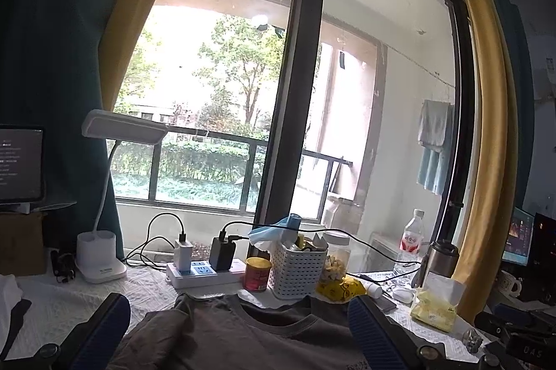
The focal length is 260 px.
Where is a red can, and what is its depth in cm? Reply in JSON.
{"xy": [256, 274], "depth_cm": 53.2}
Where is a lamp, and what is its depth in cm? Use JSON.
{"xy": [98, 264], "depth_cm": 47.0}
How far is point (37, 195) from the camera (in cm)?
36.1
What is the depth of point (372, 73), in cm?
186.5
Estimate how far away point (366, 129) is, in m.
2.011
